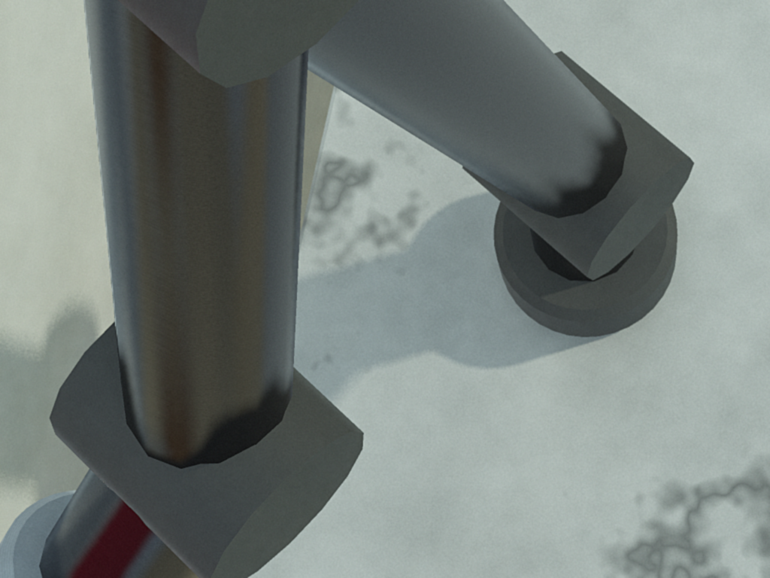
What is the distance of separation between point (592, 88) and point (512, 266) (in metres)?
0.11

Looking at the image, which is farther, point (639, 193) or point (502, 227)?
point (502, 227)

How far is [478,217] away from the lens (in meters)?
0.81

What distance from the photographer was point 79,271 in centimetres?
83.5

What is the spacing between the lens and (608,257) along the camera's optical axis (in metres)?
0.68

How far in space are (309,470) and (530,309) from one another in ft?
0.99

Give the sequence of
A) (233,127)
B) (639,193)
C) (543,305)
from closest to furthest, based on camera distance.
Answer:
1. (233,127)
2. (639,193)
3. (543,305)

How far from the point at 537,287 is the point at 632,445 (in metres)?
0.08

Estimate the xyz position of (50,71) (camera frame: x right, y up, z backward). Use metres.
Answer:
(-0.133, 0.087, -0.761)

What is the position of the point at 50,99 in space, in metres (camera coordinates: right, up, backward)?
(-0.134, 0.076, -0.766)

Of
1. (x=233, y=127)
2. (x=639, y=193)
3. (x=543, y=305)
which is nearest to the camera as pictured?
(x=233, y=127)

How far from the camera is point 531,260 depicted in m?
0.76

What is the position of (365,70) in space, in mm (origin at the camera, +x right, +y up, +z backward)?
(-4, 47, -414)

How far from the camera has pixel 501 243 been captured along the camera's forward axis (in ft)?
2.51

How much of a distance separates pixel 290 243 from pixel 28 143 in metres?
0.36

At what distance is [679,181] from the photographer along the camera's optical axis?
679 millimetres

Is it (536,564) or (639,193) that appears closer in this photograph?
(639,193)

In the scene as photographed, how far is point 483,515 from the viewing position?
2.538ft

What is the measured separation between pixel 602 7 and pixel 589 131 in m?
0.25

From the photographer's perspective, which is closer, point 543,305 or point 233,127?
point 233,127

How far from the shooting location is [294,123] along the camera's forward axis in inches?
14.91

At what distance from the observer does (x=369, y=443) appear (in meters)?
0.79

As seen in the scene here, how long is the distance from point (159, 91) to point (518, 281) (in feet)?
1.38
